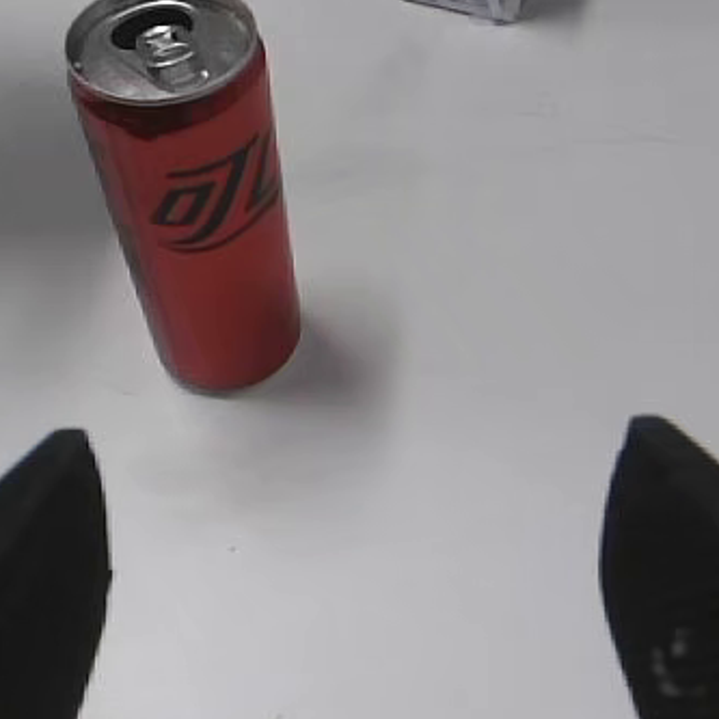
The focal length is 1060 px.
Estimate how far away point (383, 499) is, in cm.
35.4
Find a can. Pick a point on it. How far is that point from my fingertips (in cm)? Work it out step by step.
Where the fingertips would meet: pixel (359, 511), depth ≈ 12.1 cm
Can: pixel (165, 52), depth ≈ 28.8 cm
Ahead = object depth - fingertip depth = 28.8 - 12.1 = 16.7 cm
Right of the fingertips ≈ -5.4 cm
Down from the fingertips ≈ -9.0 cm
Straight-line distance = sqrt(ahead^2 + right^2 + down^2) = sqrt(16.7^2 + (-5.4)^2 + (-9.0)^2) = 19.7 cm
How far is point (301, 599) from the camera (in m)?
0.334
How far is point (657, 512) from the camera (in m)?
0.105
